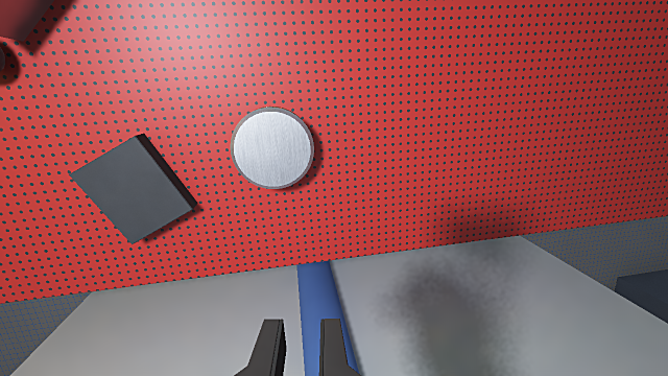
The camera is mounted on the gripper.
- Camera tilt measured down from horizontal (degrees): 71
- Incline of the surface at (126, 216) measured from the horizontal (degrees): 0
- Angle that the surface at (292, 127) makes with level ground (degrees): 0
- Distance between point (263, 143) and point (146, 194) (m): 0.134
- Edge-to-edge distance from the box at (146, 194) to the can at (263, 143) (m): 0.066
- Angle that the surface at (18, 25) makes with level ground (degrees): 90
